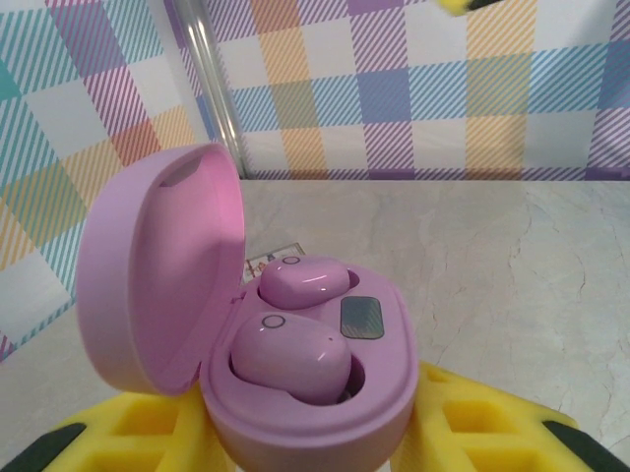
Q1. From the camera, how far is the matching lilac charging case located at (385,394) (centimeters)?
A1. 6 centimeters

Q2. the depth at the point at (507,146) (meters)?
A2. 0.62 meters

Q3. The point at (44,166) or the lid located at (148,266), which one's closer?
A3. the lid located at (148,266)

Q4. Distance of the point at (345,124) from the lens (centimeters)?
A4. 72 centimeters

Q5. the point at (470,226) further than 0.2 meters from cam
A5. yes

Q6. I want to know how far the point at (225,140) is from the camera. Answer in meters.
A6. 0.81 meters

